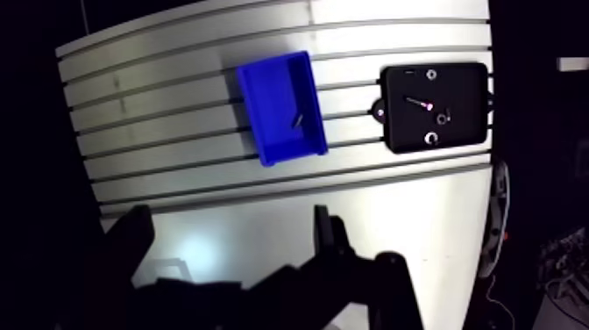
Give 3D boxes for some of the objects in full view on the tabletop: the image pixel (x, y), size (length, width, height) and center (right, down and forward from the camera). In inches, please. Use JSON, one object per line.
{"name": "blue plastic bin", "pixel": [280, 95], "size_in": [6.3, 4.3, 2.3], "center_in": [-0.7, -3.4, 20.3]}

